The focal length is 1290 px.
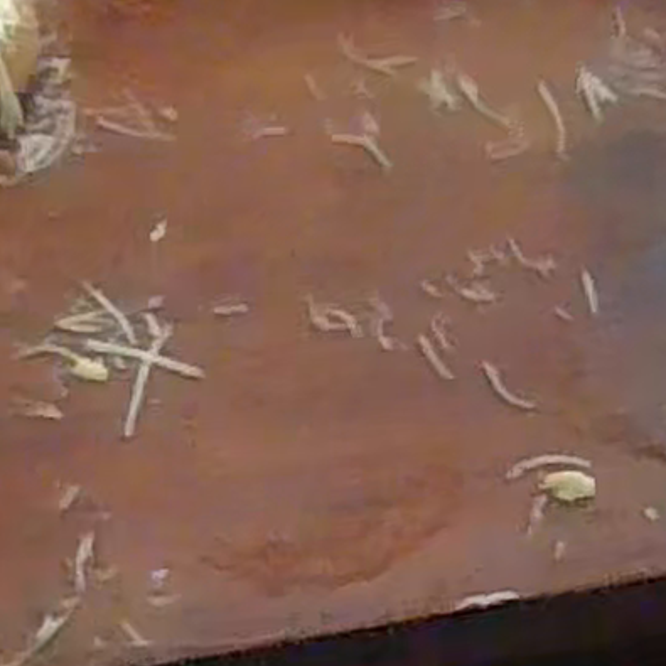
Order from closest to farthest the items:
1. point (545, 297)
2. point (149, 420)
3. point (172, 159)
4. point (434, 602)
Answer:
point (434, 602) → point (149, 420) → point (545, 297) → point (172, 159)

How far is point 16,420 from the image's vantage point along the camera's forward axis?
30.4 cm

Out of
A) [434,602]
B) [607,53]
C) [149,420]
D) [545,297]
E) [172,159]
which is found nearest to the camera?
[434,602]

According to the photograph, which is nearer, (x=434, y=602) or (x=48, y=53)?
(x=434, y=602)

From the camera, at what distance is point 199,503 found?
0.284 metres

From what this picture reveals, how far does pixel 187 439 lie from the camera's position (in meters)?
0.299

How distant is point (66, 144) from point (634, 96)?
18.1 cm

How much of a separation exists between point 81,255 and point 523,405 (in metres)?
0.125

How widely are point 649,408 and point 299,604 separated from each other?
10.3 cm

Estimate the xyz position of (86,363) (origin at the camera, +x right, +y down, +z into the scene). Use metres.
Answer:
(-0.059, 0.008, 0.316)

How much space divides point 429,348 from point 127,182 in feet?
0.350

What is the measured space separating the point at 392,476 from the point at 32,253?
0.122 meters

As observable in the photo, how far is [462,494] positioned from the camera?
0.286 m

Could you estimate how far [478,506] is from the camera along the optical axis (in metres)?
0.284

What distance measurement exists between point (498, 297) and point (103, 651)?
142mm

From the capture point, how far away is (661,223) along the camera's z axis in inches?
14.41

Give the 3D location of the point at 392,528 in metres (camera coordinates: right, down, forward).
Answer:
(0.013, 0.043, 0.278)

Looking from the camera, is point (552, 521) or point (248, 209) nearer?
point (552, 521)

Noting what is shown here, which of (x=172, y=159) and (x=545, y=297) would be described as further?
(x=172, y=159)

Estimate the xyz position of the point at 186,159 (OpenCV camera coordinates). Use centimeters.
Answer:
(-4.3, -5.1, 38.3)

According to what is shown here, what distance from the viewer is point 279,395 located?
0.311 metres

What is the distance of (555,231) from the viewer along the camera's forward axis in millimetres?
361

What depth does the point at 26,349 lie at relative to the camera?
320mm
